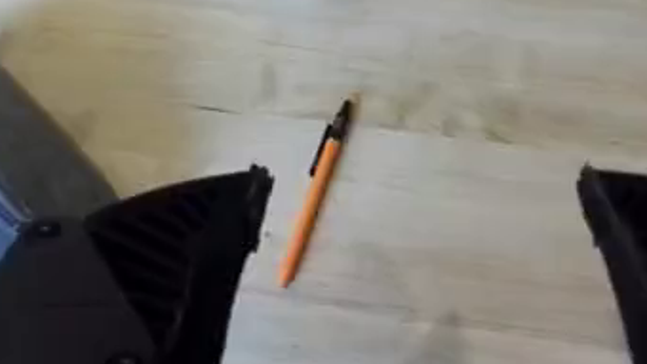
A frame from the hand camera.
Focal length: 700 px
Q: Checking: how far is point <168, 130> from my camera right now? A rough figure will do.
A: 57cm
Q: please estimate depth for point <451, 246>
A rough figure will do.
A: 49cm
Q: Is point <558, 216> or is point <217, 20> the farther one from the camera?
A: Point <217, 20>
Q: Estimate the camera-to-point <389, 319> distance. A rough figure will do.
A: 49cm
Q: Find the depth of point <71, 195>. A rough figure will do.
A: 50cm
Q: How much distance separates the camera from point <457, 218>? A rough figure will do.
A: 50cm
